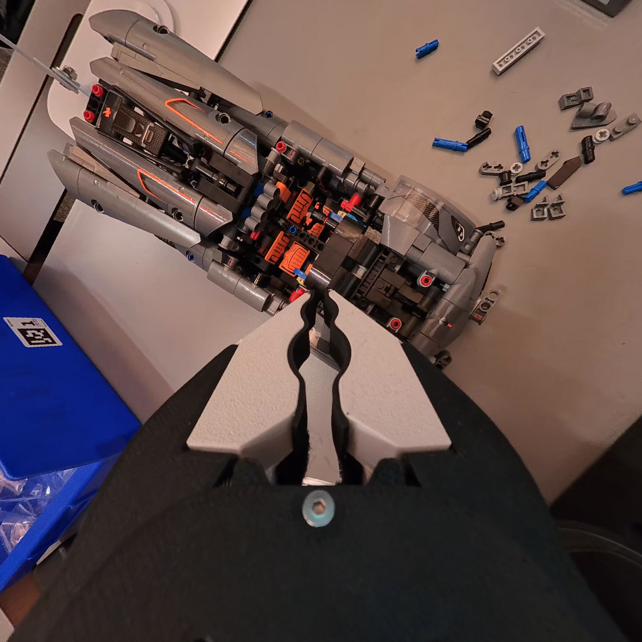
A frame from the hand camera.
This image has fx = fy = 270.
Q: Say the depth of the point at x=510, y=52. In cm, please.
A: 18.4 cm.
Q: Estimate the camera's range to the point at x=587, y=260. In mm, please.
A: 178 mm.
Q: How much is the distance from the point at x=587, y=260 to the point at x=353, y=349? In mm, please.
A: 193 mm.
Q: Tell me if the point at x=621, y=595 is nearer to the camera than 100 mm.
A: No.
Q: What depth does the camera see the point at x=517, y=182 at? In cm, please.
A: 18.6 cm.
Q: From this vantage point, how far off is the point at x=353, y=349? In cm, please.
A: 9.2 cm.
